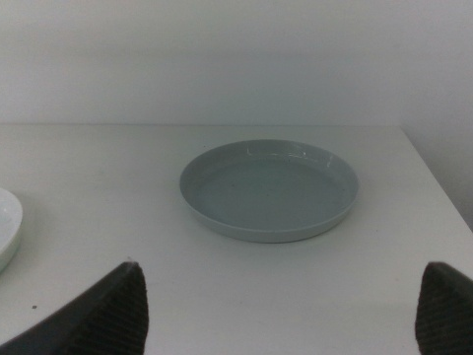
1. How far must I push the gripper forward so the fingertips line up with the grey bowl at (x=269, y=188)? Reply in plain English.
In the pointing direction, the distance still to close between the jaws and the grey bowl at (x=269, y=188) is 35 centimetres.
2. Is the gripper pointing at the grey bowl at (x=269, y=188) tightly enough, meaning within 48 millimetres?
no
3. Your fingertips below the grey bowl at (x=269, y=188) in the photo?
Yes.
